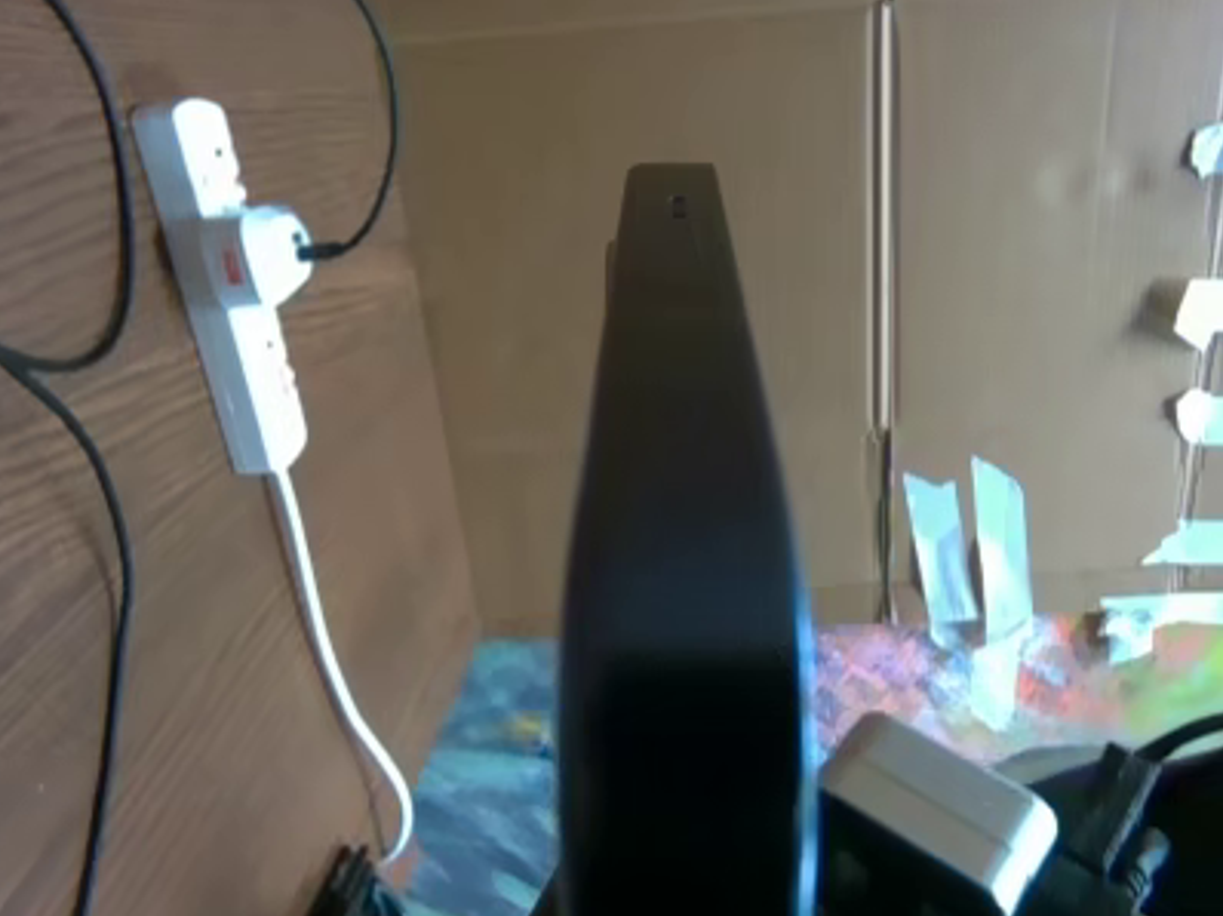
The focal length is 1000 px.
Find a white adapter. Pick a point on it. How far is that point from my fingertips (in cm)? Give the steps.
Where the fingertips would meet: at (680, 881), depth ≈ 9.5 cm
White adapter: at (235, 244), depth ≈ 52.0 cm
Forward = object depth − fingertip depth = 52.0 − 9.5 = 42.5 cm
Right of the fingertips ≈ -23.7 cm
Down from the fingertips ≈ -18.2 cm
Total distance = √(forward² + right² + down²) = √(42.5² + (-23.7)² + (-18.2)²) = 52.0 cm
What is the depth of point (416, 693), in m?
0.876
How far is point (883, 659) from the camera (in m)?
1.094
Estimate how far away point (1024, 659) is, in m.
1.092
